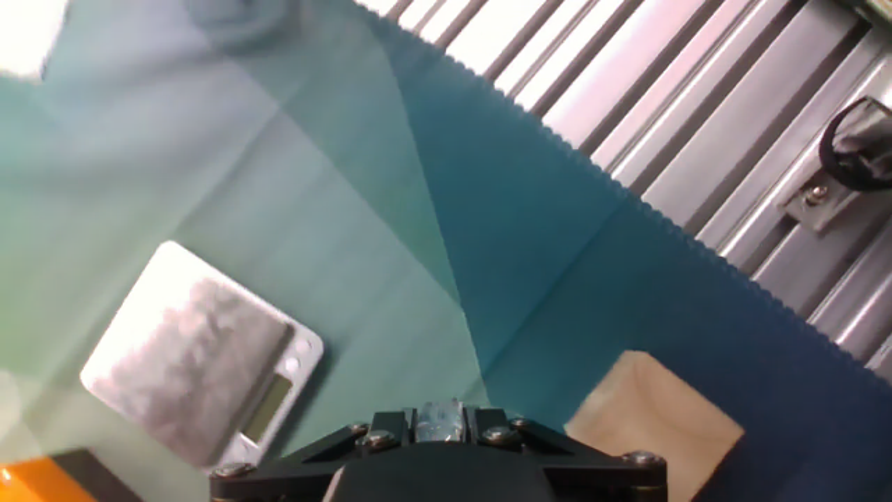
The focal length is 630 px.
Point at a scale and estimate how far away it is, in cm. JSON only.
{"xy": [202, 363], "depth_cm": 38.8}
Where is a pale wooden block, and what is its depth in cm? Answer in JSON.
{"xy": [643, 412], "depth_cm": 31.2}
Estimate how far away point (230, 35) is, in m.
0.427
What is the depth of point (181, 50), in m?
0.434
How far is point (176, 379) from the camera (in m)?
0.388
